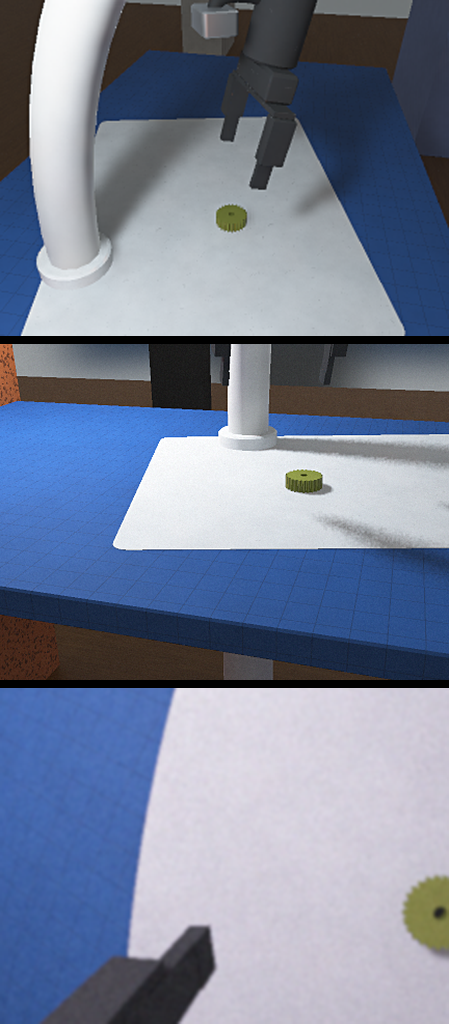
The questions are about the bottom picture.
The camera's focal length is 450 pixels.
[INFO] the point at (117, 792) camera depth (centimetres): 32.8
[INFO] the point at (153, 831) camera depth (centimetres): 31.6
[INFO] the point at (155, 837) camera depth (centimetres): 31.5
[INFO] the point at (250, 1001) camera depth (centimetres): 29.1
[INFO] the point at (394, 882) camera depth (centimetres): 25.9
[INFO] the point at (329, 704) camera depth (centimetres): 27.3
